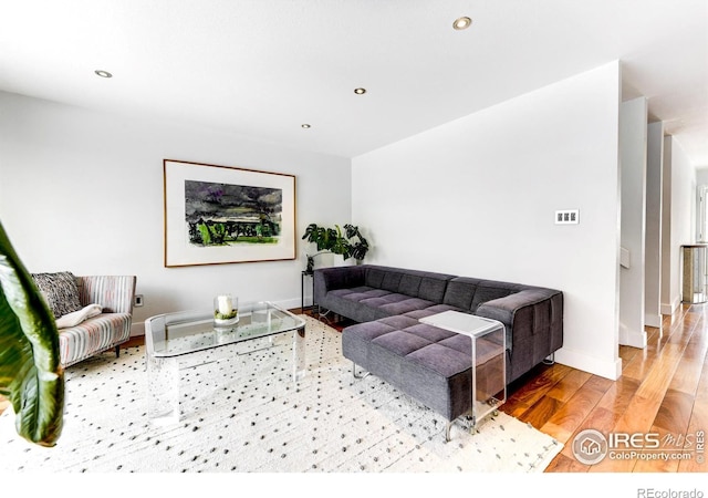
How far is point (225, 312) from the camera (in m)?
2.473
